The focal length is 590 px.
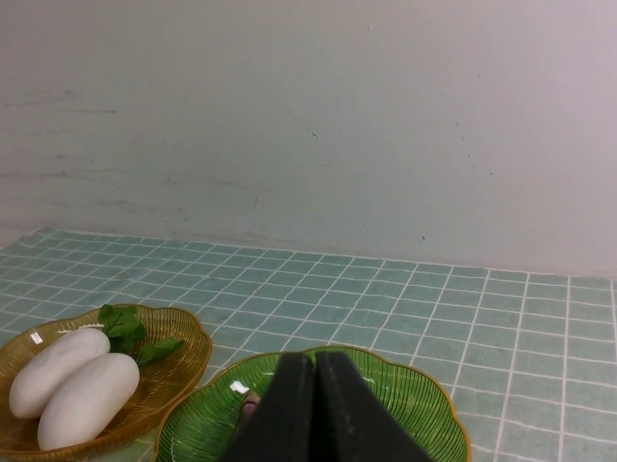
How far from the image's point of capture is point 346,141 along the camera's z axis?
32.11 inches

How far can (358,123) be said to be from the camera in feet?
2.617

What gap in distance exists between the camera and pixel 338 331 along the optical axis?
2.282 feet

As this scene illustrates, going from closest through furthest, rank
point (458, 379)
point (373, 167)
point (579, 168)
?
point (458, 379), point (579, 168), point (373, 167)

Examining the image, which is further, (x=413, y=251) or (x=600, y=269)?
(x=413, y=251)

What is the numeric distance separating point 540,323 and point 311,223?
1.172 feet

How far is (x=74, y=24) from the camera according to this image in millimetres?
915

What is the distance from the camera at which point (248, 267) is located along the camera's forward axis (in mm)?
893

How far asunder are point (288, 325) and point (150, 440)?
231 millimetres

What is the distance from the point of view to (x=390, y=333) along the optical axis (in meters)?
0.682

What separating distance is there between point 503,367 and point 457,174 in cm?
27.3

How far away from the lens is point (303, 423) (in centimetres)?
8.7

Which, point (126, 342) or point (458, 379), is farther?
point (126, 342)

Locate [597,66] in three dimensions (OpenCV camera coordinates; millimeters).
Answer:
(316, -180, 664)

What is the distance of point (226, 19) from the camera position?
0.813 m

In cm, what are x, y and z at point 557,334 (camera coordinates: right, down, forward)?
(27.1, 11.3, 65.2)

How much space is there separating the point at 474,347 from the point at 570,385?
4.10 inches

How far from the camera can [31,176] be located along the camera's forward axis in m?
1.093

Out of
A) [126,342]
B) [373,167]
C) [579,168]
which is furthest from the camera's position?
[373,167]

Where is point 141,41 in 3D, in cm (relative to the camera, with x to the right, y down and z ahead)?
(-24.7, -28.0, 88.1)

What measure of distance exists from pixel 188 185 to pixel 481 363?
54.8 cm

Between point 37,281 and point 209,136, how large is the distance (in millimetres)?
353

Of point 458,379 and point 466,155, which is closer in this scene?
point 458,379
